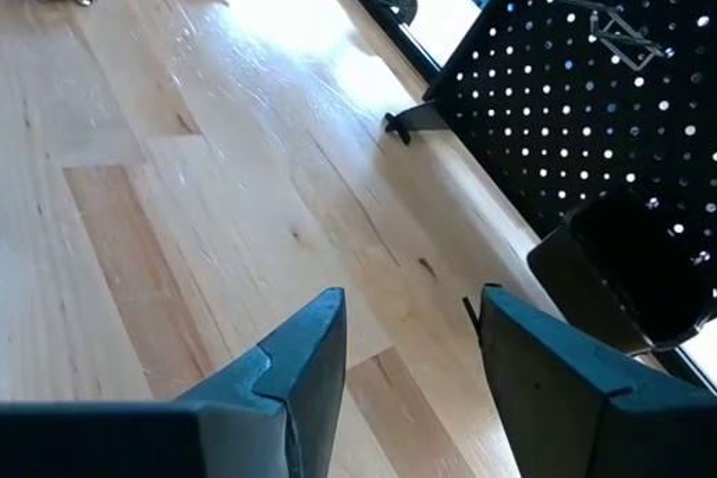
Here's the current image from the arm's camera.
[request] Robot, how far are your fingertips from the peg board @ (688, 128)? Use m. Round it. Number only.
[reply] 0.30
